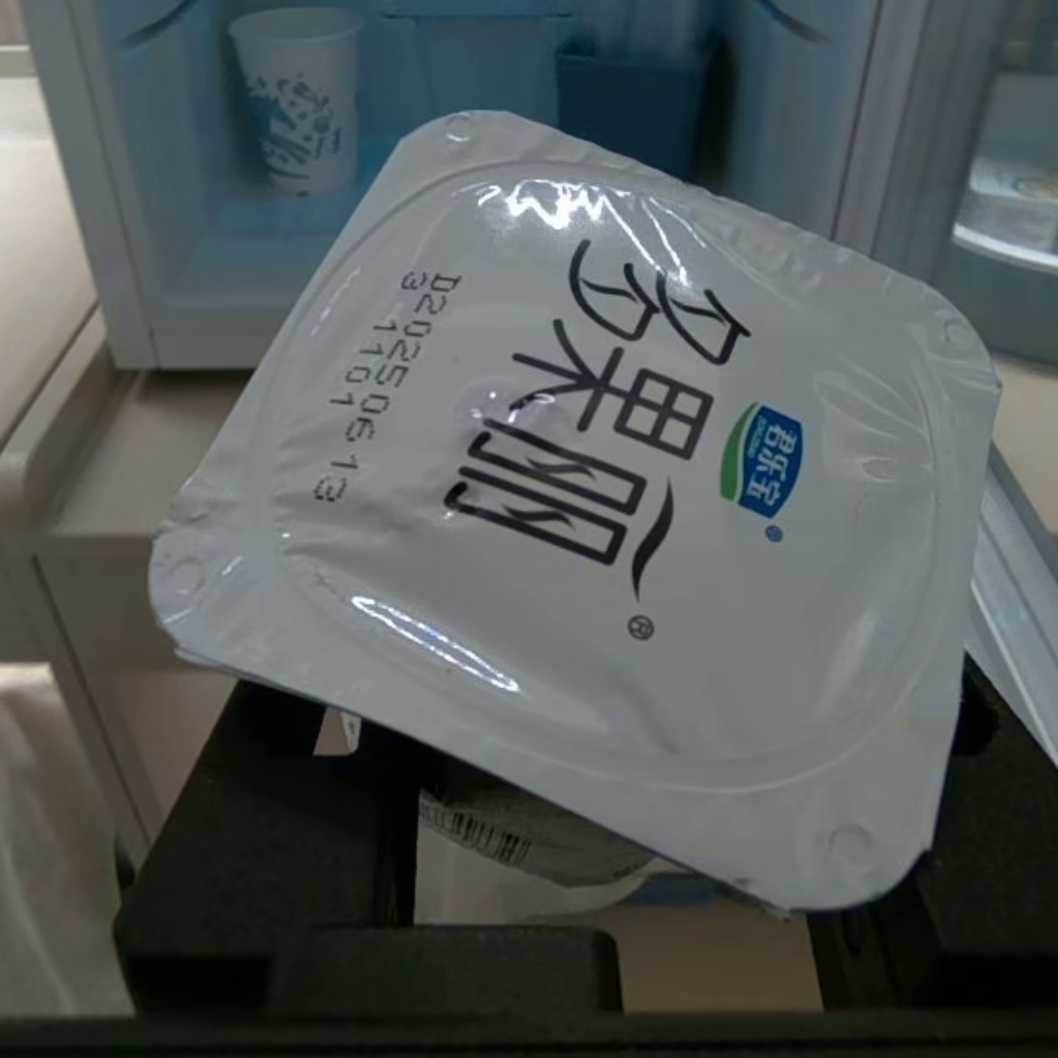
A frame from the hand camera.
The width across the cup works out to 59 mm.
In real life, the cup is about 100 mm long.
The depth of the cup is 540 mm.
